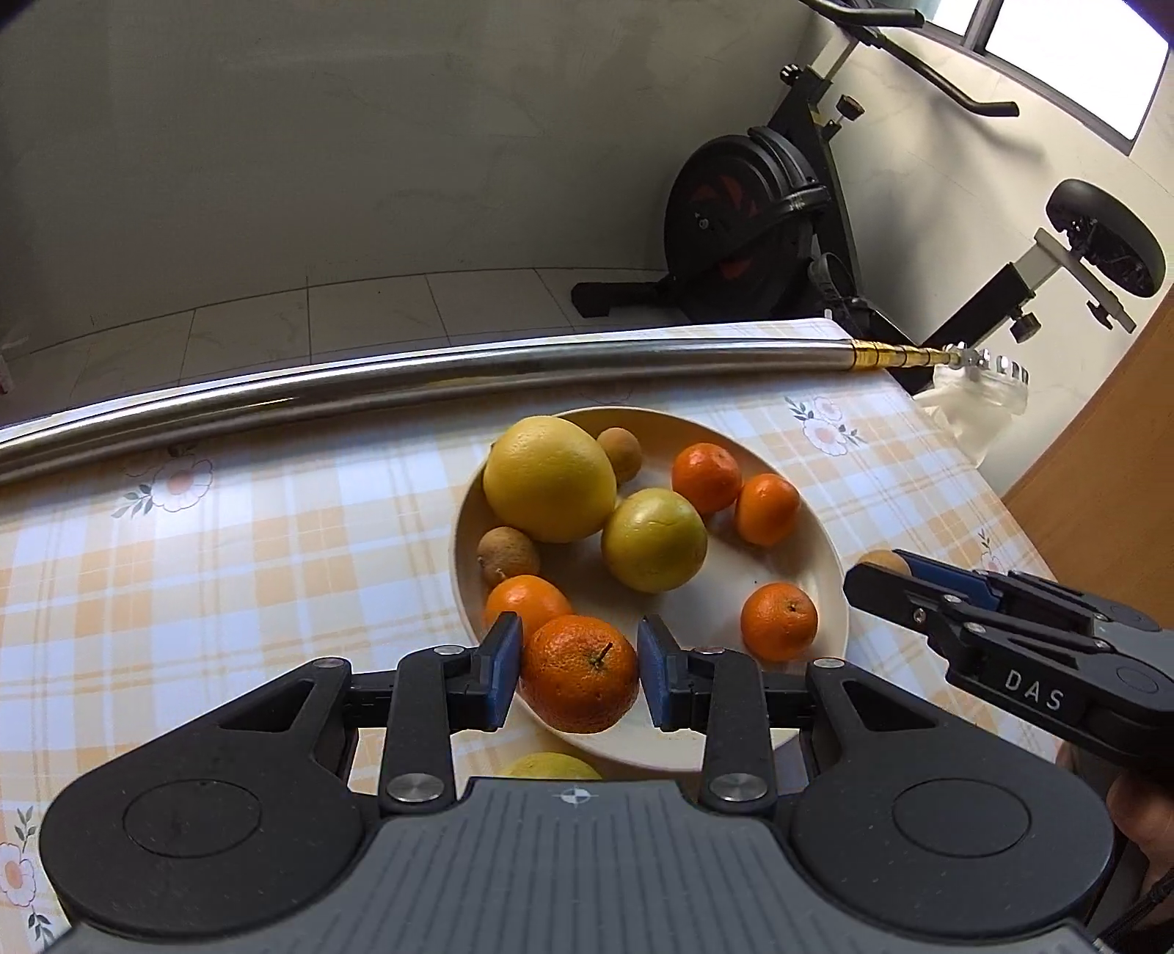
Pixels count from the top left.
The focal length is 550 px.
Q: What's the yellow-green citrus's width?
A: 46 mm
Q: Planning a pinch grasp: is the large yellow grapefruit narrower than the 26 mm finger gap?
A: no
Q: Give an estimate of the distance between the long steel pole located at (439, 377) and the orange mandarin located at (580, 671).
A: 222 mm
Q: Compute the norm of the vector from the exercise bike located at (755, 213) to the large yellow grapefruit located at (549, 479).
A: 1047 mm
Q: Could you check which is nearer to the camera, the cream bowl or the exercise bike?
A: the cream bowl
